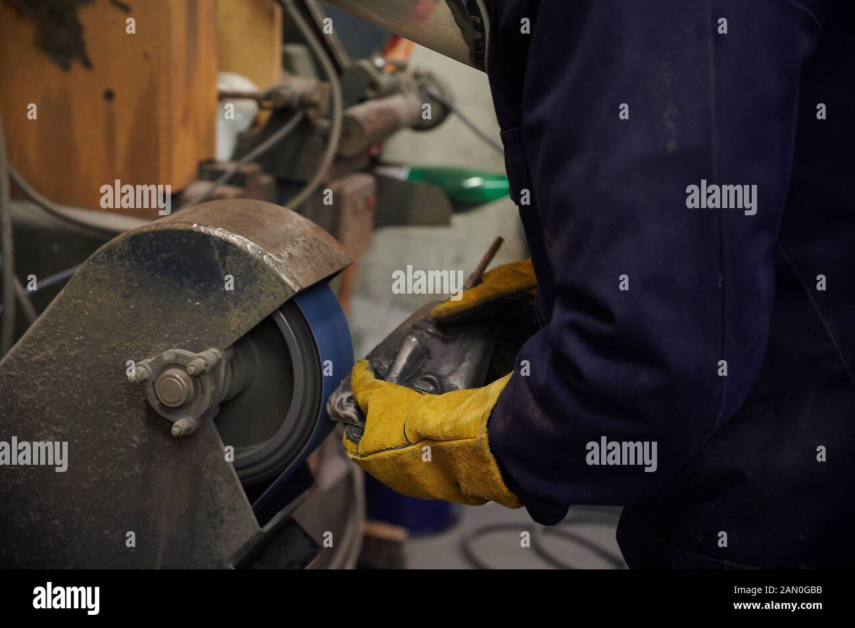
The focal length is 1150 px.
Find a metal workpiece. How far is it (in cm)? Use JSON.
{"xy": [421, 363], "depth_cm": 111.7}
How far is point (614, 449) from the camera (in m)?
0.897
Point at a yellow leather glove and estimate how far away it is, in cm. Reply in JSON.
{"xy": [435, 430], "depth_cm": 98.6}
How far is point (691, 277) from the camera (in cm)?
86.8
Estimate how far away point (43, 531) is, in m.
1.076
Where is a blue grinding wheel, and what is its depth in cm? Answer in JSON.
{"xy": [285, 388], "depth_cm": 110.1}
